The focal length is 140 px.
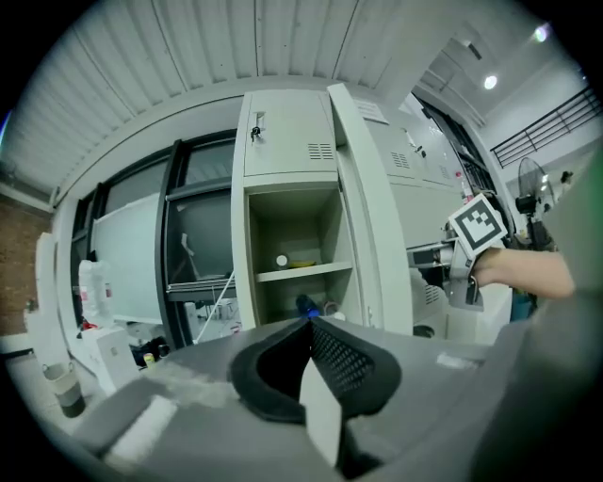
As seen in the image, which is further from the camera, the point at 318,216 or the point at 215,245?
the point at 215,245

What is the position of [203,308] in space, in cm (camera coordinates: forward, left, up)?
(102.4, 89.8, -55.2)

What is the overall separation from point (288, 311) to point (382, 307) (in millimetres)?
654

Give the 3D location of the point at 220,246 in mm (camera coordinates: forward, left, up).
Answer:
(1068, 699, -8)

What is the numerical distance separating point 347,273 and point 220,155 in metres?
1.606

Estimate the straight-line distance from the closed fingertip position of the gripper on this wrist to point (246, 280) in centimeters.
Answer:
21.9

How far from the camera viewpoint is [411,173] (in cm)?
39.2

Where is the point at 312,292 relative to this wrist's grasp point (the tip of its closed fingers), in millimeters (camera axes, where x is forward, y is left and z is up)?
(588, -23, -185)

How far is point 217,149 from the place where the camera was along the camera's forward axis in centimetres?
118.9

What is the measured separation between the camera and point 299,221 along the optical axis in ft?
2.415

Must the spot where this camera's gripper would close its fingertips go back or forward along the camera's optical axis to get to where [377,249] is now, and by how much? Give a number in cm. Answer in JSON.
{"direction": "back", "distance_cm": 2.0}

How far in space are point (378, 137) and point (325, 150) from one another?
228 mm

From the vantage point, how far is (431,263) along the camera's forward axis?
0.566ft

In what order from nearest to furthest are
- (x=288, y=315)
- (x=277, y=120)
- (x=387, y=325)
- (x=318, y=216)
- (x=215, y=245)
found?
(x=387, y=325) < (x=277, y=120) < (x=288, y=315) < (x=318, y=216) < (x=215, y=245)

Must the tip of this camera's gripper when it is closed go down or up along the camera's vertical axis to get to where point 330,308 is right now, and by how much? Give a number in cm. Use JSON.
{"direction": "down", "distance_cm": 18.6}

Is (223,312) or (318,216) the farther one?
(223,312)

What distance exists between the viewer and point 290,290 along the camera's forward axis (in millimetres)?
687

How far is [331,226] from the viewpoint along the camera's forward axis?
1.697ft

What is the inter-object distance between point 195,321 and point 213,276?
1.567 ft

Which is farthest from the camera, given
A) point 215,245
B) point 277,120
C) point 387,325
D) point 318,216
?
point 215,245

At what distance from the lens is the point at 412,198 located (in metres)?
0.374

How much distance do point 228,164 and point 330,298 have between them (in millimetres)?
1464

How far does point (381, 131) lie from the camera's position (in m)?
0.406

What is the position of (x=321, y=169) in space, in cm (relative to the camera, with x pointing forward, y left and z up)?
(34.4, -4.1, 19.6)

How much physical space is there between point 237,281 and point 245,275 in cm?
2.2

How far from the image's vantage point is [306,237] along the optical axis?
28.75 inches
